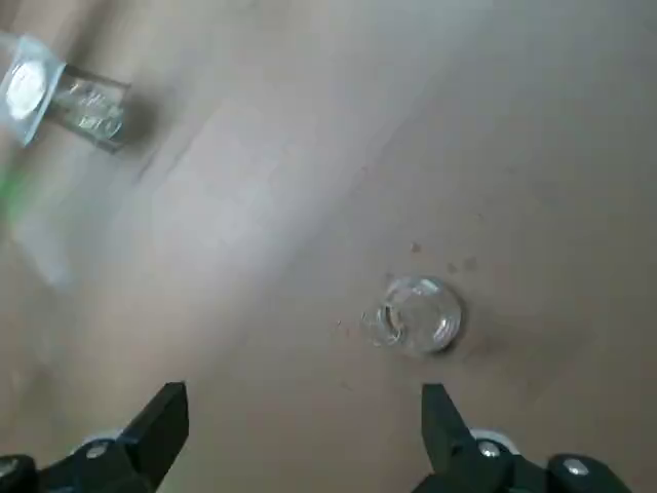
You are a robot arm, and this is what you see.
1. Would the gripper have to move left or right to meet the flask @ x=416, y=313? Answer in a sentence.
Pretty sure it's right.
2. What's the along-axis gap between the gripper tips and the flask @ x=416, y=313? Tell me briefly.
11.3 inches in the pointing direction.
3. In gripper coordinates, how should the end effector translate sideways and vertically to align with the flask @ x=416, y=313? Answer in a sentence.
Move the gripper 4.1 inches right and 2.1 inches down.
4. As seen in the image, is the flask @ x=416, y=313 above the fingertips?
Yes.
